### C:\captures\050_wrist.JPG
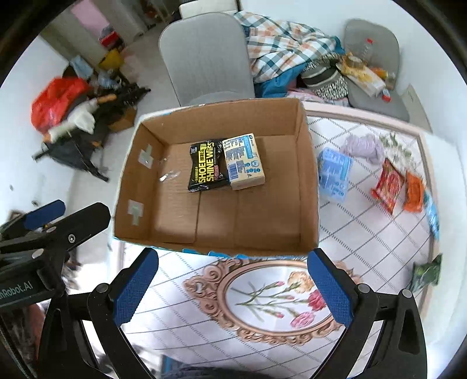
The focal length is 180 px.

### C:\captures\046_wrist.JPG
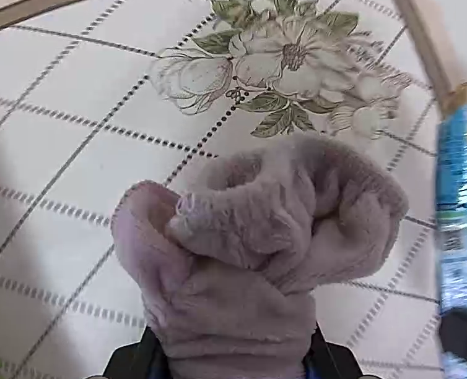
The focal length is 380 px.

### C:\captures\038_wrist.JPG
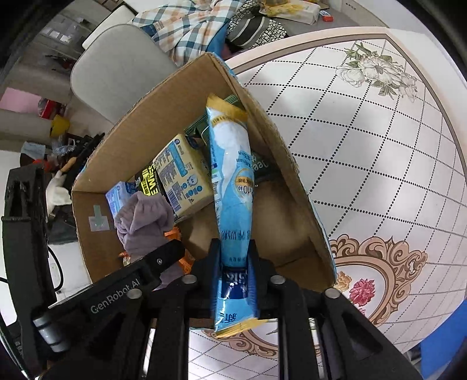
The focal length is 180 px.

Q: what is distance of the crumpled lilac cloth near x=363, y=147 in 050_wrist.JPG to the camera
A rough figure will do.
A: 11 inches.
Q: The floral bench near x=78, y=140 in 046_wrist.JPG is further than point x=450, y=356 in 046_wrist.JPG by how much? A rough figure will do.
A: 3 inches.
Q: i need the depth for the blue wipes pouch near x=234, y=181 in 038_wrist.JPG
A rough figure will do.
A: 4 inches.
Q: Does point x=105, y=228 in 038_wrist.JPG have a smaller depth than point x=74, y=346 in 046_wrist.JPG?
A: No.
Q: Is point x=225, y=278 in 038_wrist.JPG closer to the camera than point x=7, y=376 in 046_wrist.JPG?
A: Yes.
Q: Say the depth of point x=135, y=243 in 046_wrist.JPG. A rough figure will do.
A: 4 inches.
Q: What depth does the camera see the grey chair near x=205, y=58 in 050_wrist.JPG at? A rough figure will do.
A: 23 inches.
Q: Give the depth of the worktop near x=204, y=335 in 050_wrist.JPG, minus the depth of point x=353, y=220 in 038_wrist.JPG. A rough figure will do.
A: 4 inches.
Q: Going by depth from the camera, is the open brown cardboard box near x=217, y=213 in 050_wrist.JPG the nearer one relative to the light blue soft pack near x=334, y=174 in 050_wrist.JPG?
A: No.
